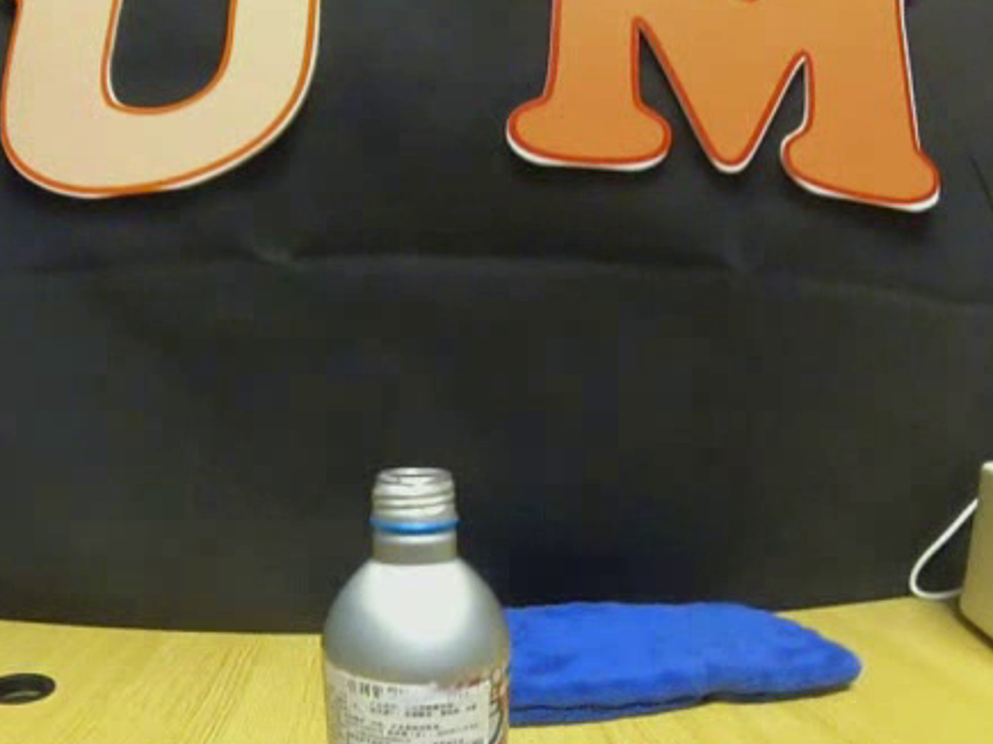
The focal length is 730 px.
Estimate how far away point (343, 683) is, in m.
0.199
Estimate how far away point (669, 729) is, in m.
0.366
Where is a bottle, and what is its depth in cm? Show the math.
Pixel: (409, 621)
Edge pixels: (327, 702), (507, 702)
Size in pixels = 507 - 327 = 180 px
Real size ≈ 5.2 cm
Distance = focal length * real size / size in pixels = 730 * 5.2 / 180 = 21.1 cm
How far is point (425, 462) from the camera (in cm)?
48.4
